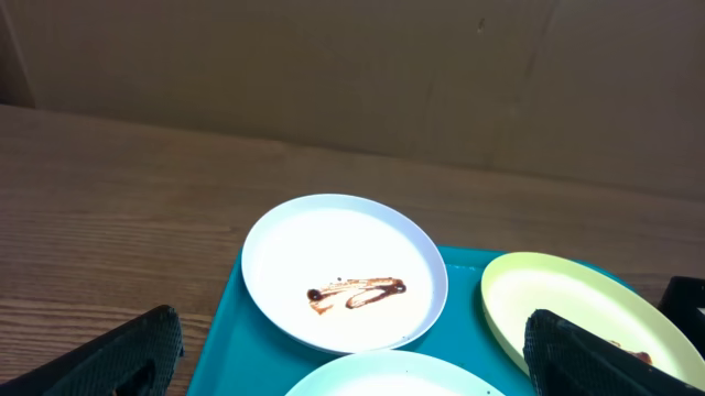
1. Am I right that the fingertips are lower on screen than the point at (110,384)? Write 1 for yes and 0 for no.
0
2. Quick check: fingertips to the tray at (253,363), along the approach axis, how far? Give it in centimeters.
10.6
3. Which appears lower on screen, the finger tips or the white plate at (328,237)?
the finger tips
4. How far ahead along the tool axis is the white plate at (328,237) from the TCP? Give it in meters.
0.244
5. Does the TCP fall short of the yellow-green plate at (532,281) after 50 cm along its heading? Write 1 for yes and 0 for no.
0
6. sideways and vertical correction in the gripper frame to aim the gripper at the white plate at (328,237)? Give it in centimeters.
left: 2.6, down: 12.6
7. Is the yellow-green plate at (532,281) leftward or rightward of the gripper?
right
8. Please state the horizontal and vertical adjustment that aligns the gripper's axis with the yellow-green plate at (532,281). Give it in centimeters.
right: 19.1, down: 17.5
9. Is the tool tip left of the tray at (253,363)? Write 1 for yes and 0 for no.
0
